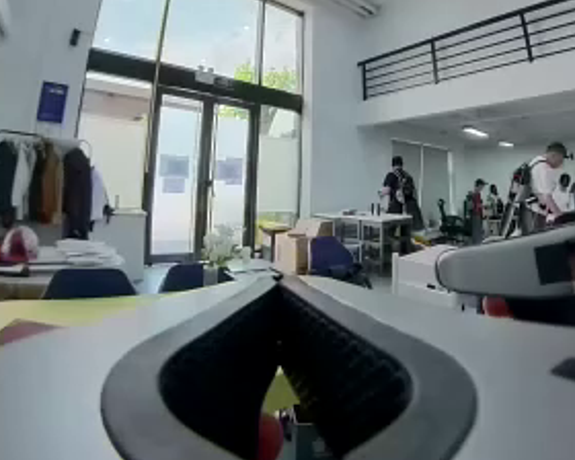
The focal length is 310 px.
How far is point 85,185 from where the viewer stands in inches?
109.72

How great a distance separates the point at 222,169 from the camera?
14.647 ft

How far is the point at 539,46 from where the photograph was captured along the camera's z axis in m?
3.020

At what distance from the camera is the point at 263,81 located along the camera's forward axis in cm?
461.7

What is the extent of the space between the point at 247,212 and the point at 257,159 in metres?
0.850

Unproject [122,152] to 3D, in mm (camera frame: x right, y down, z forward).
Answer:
(-2103, -876, 3552)

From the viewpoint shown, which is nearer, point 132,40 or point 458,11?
point 132,40

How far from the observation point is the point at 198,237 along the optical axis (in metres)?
4.391

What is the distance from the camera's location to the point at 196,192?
4271 mm

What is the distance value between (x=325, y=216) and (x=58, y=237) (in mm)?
3609

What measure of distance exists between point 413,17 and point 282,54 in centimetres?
250.1

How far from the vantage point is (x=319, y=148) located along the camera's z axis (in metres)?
5.089

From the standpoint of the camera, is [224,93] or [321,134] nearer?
[224,93]

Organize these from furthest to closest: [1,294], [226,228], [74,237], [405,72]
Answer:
[405,72] → [74,237] → [1,294] → [226,228]

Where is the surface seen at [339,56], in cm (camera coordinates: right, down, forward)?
(103.8, -318.2, 511.6)

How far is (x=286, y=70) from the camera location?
4.854 meters

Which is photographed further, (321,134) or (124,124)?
(321,134)

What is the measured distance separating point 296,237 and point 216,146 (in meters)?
1.734

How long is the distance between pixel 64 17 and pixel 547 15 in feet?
20.561

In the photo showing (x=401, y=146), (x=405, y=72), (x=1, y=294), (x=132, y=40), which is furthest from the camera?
(x=401, y=146)

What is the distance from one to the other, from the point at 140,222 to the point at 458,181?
675.3 cm

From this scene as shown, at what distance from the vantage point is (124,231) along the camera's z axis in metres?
3.303

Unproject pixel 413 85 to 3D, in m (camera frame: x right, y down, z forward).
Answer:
(2.209, -2.338, 4.664)
